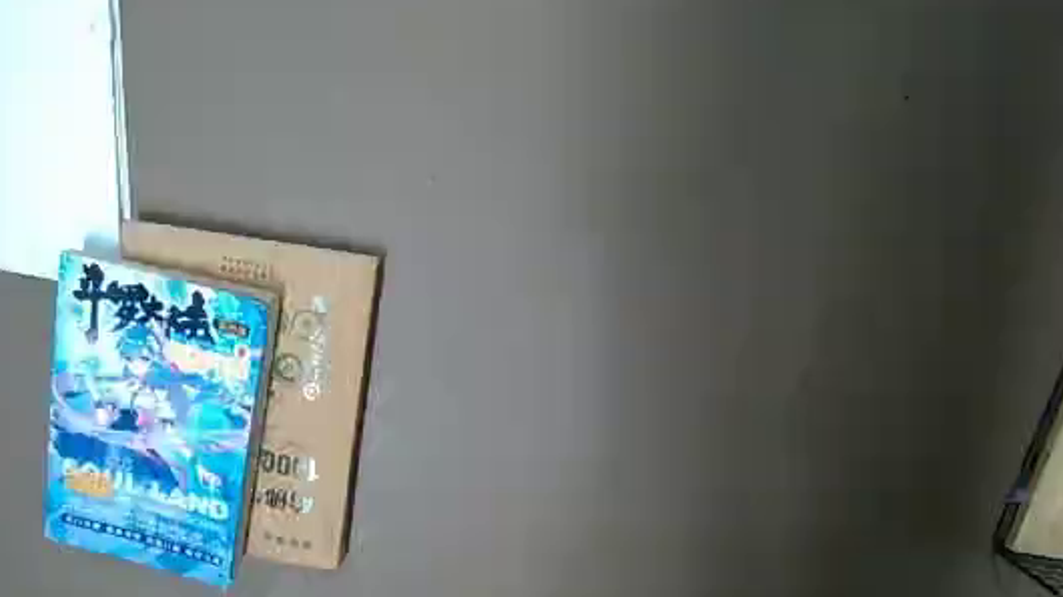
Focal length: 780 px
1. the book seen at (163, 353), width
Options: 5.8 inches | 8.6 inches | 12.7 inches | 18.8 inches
5.8 inches
